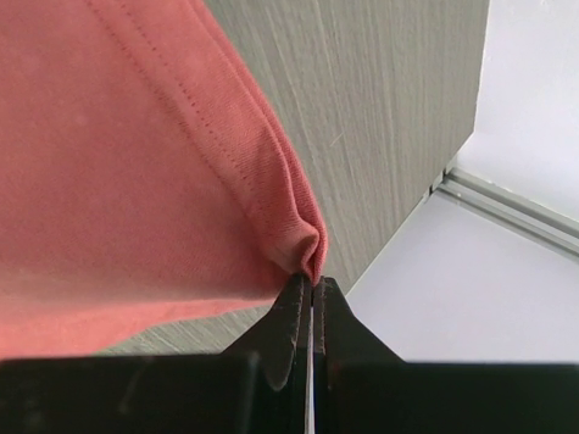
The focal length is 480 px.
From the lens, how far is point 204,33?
16.1 cm

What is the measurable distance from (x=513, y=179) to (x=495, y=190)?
0.028 m

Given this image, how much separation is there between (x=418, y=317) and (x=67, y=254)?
420 mm

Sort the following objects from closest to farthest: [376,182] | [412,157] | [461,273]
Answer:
[376,182] < [412,157] < [461,273]

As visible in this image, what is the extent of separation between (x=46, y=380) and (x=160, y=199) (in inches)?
5.48

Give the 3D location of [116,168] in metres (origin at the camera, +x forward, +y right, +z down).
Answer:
(0.164, -0.058, -0.016)

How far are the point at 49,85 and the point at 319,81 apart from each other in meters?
0.148

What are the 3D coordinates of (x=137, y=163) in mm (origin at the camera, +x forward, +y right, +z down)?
(166, -51, -18)

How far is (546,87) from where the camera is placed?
410mm

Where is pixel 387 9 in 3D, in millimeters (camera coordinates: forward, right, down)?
(278, 57, -122)

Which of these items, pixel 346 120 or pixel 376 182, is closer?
pixel 346 120

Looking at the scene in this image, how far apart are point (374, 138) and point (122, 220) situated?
0.709ft

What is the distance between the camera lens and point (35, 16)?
139mm

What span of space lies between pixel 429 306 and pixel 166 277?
400mm

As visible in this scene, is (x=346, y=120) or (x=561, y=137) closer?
(x=346, y=120)

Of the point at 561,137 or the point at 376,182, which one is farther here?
the point at 561,137

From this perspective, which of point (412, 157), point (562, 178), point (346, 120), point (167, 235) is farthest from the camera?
point (562, 178)

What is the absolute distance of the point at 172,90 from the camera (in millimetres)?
161

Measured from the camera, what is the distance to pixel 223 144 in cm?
16.5

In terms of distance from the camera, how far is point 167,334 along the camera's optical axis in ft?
0.852

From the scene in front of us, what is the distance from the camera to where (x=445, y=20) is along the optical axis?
1.114 feet

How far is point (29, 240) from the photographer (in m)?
0.156

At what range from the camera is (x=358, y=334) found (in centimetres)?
9.2
